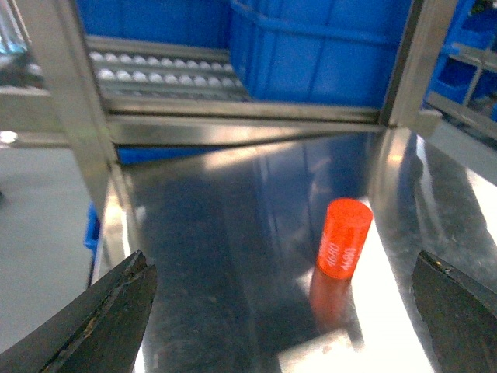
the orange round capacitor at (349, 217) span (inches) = 3.6
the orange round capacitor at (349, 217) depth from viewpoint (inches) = 12.5
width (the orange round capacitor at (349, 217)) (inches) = 1.7
